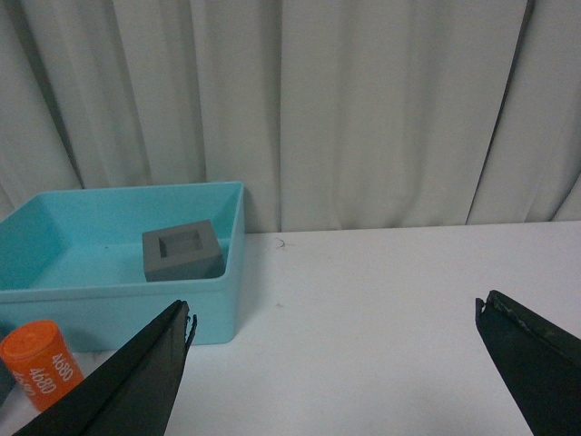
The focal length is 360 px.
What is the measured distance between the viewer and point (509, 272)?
0.517 meters

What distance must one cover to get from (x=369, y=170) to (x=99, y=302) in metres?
0.410

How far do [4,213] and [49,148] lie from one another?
163 millimetres

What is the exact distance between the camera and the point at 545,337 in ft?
0.254

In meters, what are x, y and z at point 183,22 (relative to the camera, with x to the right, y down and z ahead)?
(-0.133, -0.247, 0.443)

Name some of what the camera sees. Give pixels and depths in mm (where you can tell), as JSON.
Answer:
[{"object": "box", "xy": [233, 272]}, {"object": "cylinder", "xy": [38, 362], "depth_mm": 315}]

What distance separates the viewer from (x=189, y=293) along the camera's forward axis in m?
0.367

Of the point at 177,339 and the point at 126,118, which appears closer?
the point at 177,339

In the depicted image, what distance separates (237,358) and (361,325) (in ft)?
0.501

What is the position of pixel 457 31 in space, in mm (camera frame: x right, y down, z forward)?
(206, -238, 446)

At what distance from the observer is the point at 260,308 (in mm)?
466

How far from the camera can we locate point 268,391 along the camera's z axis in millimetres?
366

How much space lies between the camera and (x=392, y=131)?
53.1cm

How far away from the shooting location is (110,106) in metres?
0.493

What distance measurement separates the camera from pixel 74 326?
0.383m

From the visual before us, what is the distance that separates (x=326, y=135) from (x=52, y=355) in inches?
16.08

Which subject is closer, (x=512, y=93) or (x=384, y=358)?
(x=384, y=358)

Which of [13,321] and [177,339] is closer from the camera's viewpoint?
[177,339]
